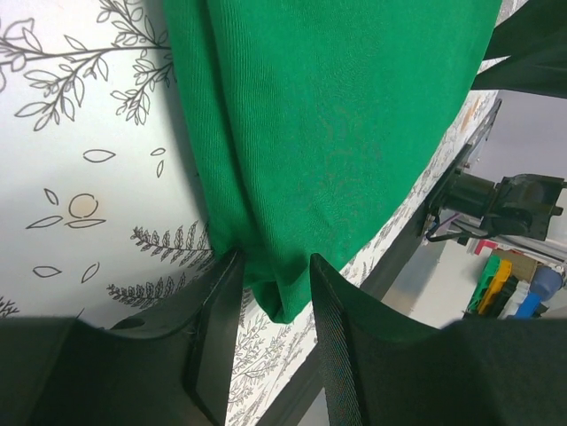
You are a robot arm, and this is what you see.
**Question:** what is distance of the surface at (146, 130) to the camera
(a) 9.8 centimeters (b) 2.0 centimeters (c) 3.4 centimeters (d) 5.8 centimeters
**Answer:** a

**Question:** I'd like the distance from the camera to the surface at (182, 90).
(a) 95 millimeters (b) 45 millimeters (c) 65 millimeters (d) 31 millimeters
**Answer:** a

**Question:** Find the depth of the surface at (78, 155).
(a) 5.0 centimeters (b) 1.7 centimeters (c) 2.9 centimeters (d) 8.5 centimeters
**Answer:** d

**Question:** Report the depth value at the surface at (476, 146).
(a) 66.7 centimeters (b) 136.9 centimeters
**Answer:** a

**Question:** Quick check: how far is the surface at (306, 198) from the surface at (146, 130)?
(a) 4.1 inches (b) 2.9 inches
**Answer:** b

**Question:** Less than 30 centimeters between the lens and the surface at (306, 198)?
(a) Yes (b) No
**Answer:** a

